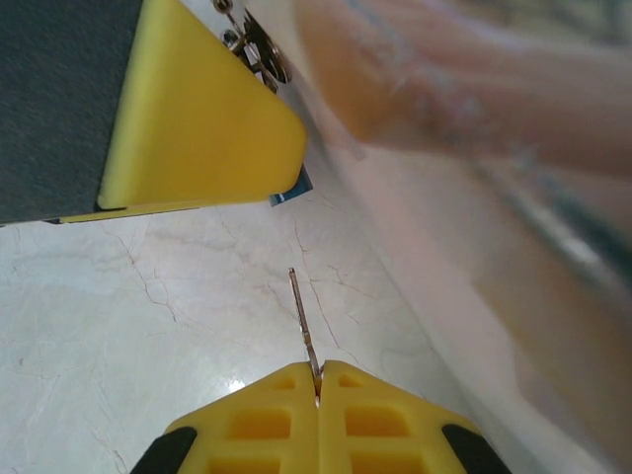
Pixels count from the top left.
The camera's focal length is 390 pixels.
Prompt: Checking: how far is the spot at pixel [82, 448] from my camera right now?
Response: The camera is separated from the spot at pixel [82, 448] by 19.1cm.

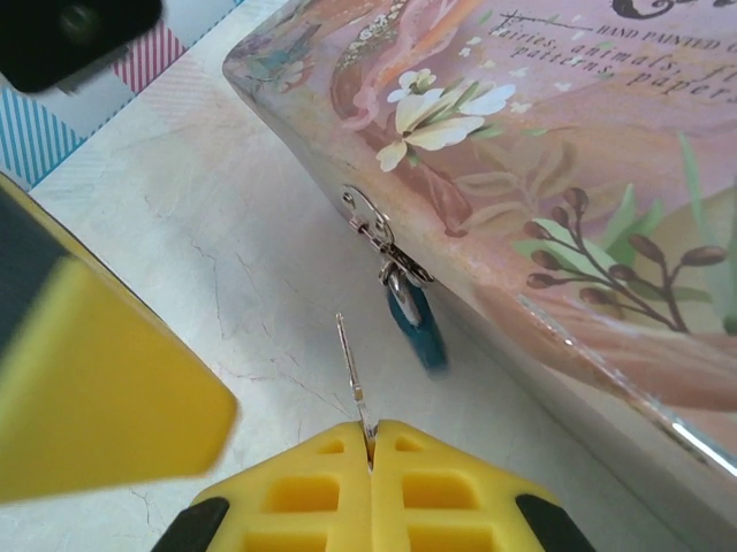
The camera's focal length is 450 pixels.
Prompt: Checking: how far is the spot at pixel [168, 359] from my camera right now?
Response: The camera is separated from the spot at pixel [168, 359] by 6.6cm.

